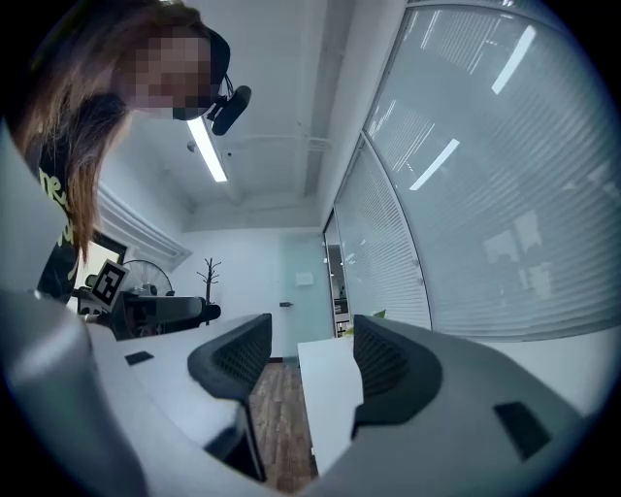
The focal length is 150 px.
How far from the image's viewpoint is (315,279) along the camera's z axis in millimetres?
2477

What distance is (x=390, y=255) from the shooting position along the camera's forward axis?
907mm

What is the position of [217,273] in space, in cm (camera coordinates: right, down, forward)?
(-170.7, 52.6, 234.9)

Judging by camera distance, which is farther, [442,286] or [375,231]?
[375,231]

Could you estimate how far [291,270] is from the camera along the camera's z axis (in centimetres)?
249.7

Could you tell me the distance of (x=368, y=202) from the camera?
117.0 cm

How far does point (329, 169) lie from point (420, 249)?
1.928 m

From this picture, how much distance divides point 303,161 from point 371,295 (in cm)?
235.6

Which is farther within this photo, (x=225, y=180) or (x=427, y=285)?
(x=225, y=180)

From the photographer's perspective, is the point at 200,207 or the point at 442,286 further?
the point at 200,207

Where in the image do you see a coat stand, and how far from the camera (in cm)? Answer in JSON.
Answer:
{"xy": [210, 274], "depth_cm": 192.5}

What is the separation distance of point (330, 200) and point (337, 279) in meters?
1.429

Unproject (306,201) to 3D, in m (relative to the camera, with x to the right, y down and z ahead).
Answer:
(-0.136, -0.969, 3.221)

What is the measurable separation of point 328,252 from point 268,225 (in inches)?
51.67

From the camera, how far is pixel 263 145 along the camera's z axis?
2065mm

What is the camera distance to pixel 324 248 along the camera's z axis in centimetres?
272.3

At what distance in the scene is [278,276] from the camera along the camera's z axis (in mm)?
2440

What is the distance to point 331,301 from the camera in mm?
2364
